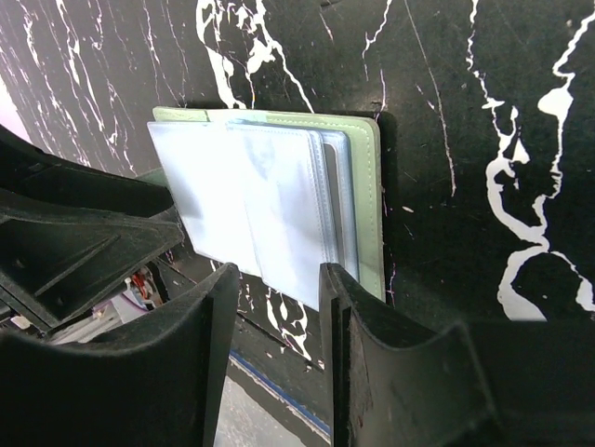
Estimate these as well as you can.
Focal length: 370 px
depth from camera for the point at [372, 236]
Measure in centimetres. Number only.
Answer:
14.7
please estimate depth for the point at [382, 311]
Measure in centimetres. Number only.
Answer:
9.0
Out of the point at [545, 266] and the point at [285, 335], which one is the farther away?
Answer:
point at [285, 335]
What is the depth value of the point at [475, 202] (centimetres)? Number only.
Answer:
11.8
Which one's nearer, the point at [504, 182] or the point at [73, 20]?
Answer:
point at [504, 182]
Estimate how far the point at [475, 202] lies from the point at [372, 236] in the physical scene. Measure in centimetres. Number only.
Answer:
4.2
